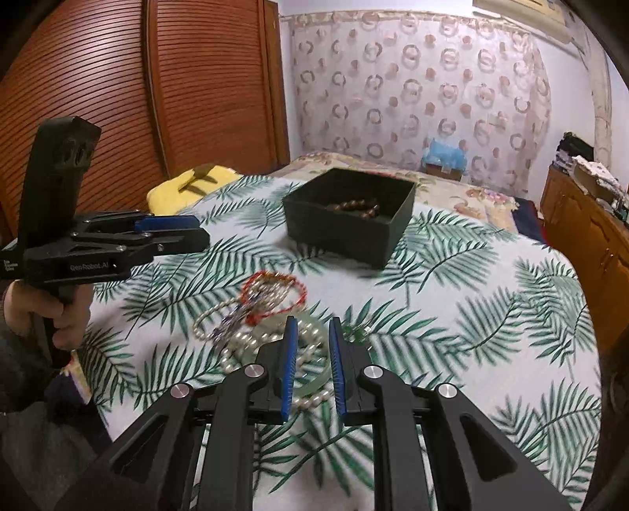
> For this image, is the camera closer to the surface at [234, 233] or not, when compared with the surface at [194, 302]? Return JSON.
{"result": false}
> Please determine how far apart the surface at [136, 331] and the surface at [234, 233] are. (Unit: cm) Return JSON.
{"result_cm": 18.9}
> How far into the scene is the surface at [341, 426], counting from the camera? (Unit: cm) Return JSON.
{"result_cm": 13.4}
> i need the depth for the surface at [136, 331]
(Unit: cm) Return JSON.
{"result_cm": 19.8}
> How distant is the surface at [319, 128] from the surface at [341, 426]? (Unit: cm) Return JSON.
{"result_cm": 238.0}
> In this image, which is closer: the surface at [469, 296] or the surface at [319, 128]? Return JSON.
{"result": "surface at [469, 296]"}
